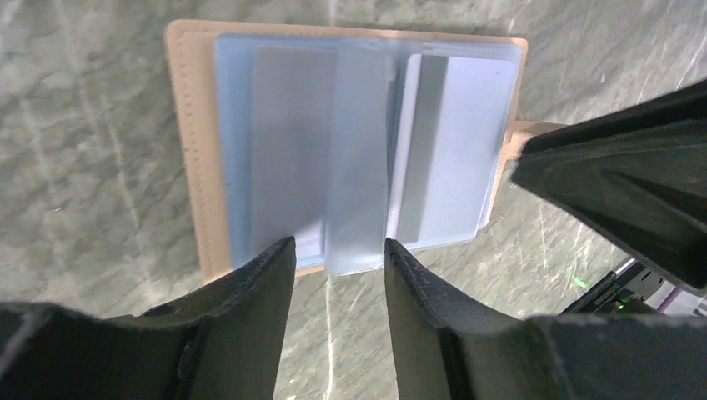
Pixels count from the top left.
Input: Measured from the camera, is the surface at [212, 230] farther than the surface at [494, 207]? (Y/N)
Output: N
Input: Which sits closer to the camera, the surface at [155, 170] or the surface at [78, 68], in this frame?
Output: surface at [78, 68]
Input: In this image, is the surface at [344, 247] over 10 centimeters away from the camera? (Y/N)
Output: Y
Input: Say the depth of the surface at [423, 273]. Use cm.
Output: 10.3
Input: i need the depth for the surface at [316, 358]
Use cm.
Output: 19.9
